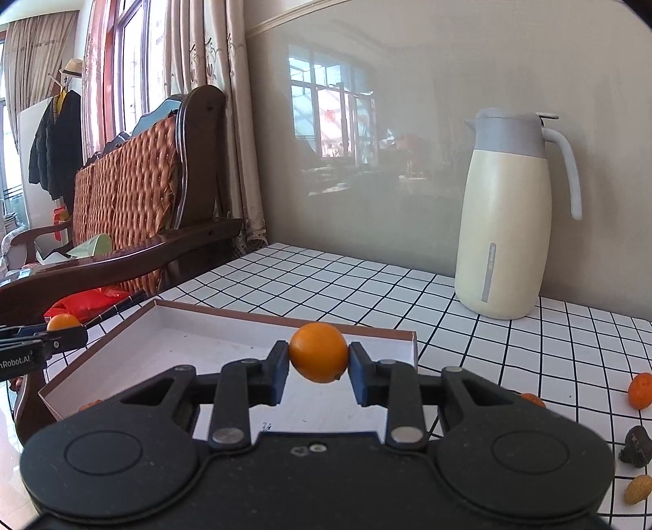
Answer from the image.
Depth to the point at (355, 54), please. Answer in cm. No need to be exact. Around 47 cm.
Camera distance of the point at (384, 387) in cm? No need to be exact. About 9 cm.
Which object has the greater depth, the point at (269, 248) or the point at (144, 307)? The point at (269, 248) lies farther out.
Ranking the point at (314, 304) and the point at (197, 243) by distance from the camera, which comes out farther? The point at (197, 243), by depth.
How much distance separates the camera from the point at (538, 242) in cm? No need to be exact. I'd estimate 31 cm.
